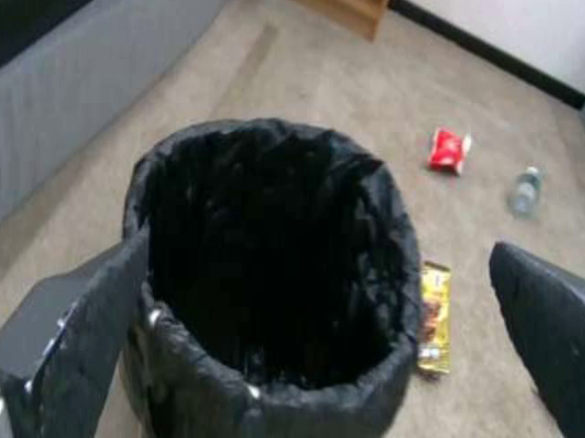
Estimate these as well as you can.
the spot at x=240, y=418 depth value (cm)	27.6
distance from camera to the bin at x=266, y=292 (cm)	54.7
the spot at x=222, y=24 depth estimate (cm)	120.6
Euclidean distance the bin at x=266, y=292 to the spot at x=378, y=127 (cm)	69.4
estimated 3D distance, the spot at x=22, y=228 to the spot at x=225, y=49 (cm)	63.9
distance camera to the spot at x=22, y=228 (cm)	62.8
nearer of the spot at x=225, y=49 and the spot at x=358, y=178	spot at x=358, y=178
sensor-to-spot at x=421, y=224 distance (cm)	94.9
